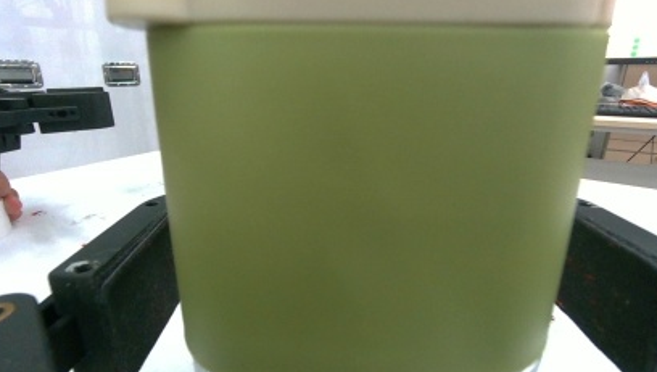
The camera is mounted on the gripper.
At what distance from the camera does the surface at (179, 102) appear? (in m) approximately 0.039 meters
Which has more distance from the camera: the green container at (379, 190) or the surface at (95, 211)? the surface at (95, 211)
farther from camera: the surface at (495, 113) or the surface at (42, 12)? the surface at (42, 12)
Distance to the surface at (583, 242) exceeds distance to the surface at (321, 166) by how much? (in m) approximately 0.034 meters
